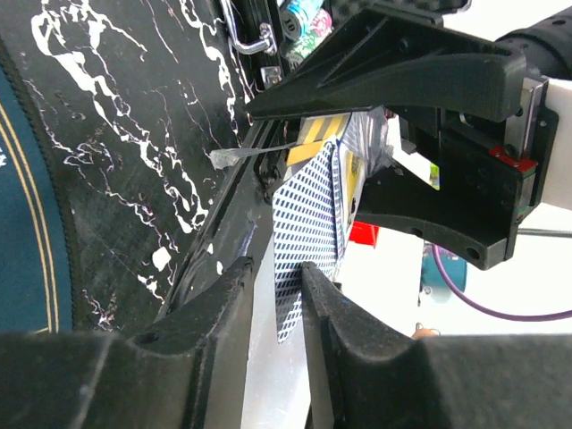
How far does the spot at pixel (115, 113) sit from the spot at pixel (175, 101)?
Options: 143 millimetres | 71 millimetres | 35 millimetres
71 millimetres
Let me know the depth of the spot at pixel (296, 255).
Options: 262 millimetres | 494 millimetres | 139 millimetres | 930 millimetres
139 millimetres
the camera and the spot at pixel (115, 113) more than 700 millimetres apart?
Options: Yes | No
No
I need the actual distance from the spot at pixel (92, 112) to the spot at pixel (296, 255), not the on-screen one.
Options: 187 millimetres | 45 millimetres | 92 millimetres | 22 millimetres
187 millimetres
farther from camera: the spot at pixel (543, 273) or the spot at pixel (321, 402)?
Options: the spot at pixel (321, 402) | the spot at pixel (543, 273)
the spot at pixel (543, 273)
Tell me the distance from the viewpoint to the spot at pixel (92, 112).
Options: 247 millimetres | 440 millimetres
247 millimetres
